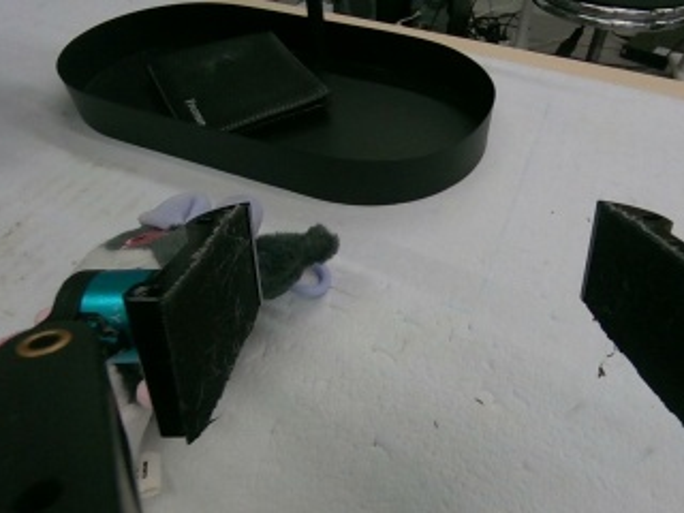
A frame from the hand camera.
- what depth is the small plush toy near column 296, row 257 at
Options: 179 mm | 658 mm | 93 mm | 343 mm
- 179 mm
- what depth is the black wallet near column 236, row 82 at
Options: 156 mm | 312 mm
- 312 mm
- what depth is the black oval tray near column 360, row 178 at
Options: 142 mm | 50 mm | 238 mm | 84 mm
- 238 mm
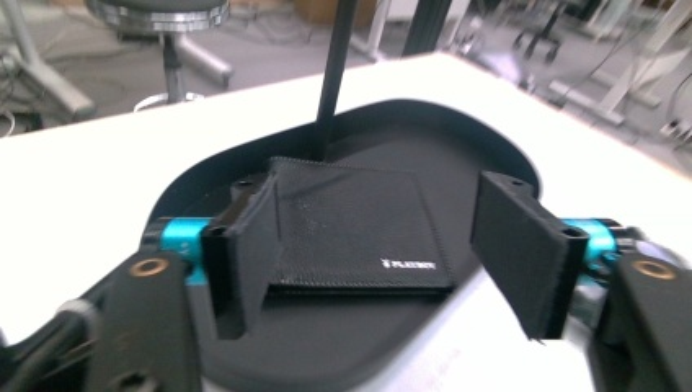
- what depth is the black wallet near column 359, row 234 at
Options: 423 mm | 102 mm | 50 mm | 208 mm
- 208 mm
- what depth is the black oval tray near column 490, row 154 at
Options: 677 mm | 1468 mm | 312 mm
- 312 mm
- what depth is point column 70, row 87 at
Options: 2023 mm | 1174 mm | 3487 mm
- 1174 mm
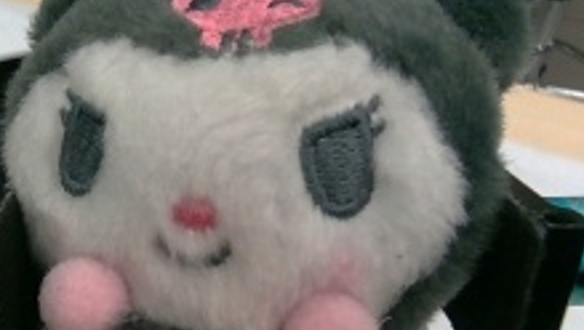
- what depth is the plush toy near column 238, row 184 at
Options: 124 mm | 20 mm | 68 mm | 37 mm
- 68 mm
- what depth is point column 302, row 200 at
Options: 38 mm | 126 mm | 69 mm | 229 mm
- 69 mm
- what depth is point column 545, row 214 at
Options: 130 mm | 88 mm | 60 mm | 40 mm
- 88 mm
